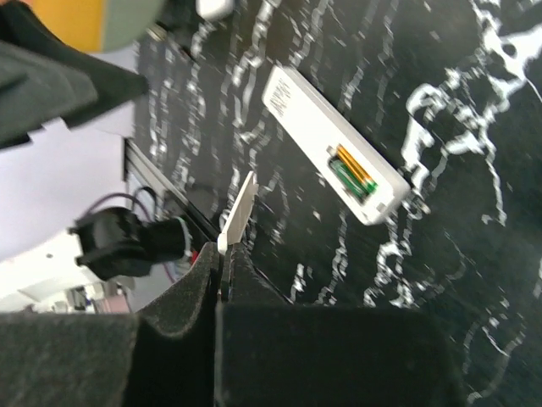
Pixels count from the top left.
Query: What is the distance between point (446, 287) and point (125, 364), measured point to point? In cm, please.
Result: 23.7 centimeters.
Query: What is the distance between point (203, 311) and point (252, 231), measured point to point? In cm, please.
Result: 32.3 centimeters.
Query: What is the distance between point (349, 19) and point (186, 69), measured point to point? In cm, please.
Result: 27.9 centimeters.
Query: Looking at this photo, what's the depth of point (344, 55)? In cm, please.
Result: 27.6 centimeters.
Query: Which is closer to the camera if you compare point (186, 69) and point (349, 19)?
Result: Point (349, 19).
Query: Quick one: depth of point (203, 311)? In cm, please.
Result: 7.6 centimeters.
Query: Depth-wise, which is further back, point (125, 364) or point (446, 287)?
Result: Point (446, 287).
